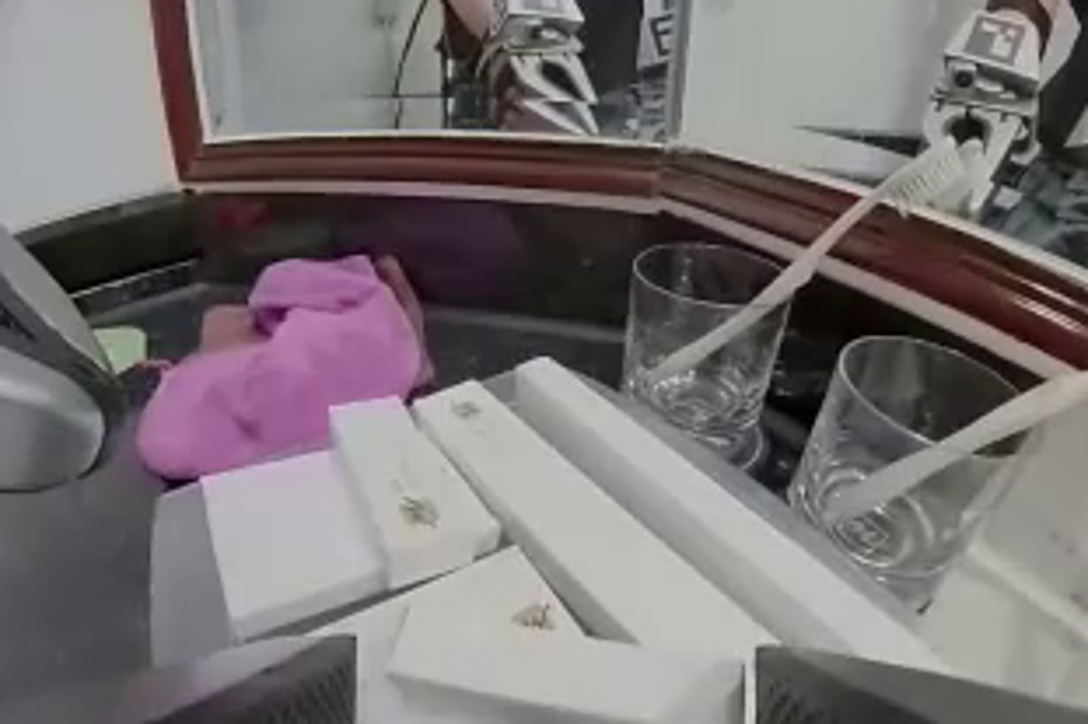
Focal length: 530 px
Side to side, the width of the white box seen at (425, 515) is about 30 millimeters.
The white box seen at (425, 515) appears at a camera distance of 144 millimeters.
